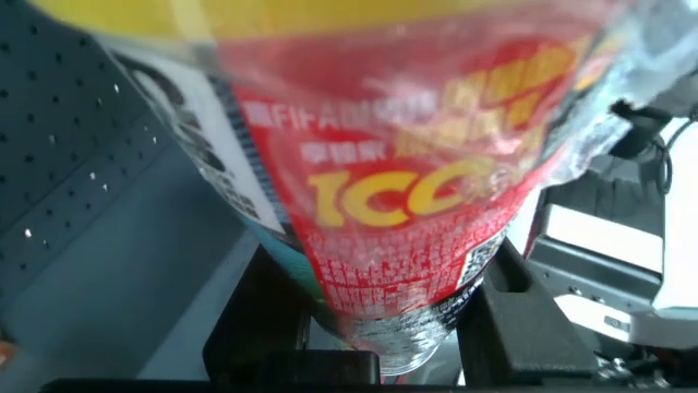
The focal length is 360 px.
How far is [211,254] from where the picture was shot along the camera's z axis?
0.334 m

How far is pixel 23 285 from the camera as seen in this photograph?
0.323 meters

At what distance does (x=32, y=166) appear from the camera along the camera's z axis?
30.2cm

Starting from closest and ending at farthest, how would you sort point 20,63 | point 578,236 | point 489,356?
point 489,356 → point 20,63 → point 578,236

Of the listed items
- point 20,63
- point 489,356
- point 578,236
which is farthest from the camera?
point 578,236

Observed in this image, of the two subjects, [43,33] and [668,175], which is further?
[668,175]

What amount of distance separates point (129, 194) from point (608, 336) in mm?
542

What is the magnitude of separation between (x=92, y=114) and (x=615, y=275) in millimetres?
588

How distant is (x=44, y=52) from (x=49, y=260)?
18.8cm

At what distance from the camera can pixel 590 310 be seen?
0.404 m

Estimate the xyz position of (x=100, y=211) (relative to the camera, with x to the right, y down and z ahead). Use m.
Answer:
(-0.258, 0.009, 0.367)

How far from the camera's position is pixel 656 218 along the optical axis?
44.6 cm

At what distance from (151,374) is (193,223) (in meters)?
0.138

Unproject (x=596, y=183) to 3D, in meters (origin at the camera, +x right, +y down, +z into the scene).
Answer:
(0.338, -0.026, 0.482)

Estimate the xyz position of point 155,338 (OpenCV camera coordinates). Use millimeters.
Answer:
(-160, 113, 292)

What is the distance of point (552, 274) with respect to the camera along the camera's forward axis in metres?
0.439

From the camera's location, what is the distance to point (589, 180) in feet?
1.588

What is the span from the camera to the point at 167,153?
0.414m

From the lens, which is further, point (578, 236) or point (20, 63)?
point (578, 236)

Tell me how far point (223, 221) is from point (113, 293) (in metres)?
0.113

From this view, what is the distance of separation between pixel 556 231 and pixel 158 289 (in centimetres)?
45.1

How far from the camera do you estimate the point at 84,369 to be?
283 millimetres

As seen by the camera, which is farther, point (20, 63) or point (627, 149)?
point (627, 149)
